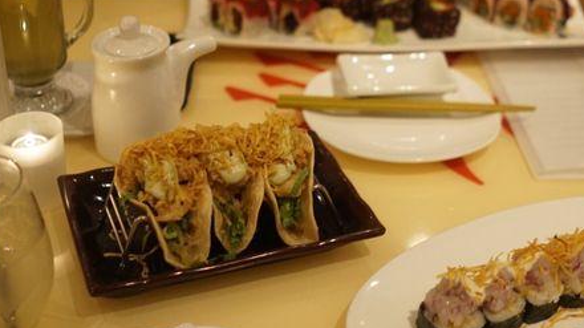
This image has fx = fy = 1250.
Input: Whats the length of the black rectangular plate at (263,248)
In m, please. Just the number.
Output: 0.213
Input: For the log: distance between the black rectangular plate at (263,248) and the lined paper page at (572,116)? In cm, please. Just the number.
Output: 33.7
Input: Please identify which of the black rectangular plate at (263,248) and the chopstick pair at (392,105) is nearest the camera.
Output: black rectangular plate
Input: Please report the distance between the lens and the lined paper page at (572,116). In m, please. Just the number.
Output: 1.082
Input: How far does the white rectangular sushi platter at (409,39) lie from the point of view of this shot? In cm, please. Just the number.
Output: 118.6
